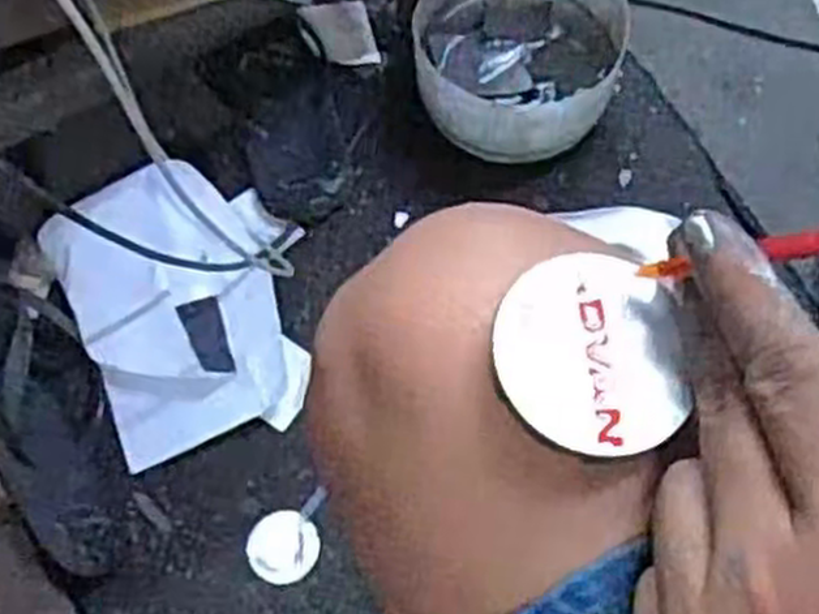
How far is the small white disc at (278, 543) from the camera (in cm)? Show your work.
Edge pixels: (283, 509), (283, 587)
Real size ≈ 5.3 cm
Size in pixels = 587 - 509 = 78 px
Focal length ≈ 1050 px
Distance from the camera = focal length · real size / size in pixels = 1050 · 5.3 / 78 = 71.3 cm
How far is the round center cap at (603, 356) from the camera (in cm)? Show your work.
Edge pixels: (591, 251), (591, 460)
Real size ≈ 5.6 cm
Size in pixels = 460 - 251 = 209 px
Distance from the camera = focal length · real size / size in pixels = 1050 · 5.6 / 209 = 28.1 cm
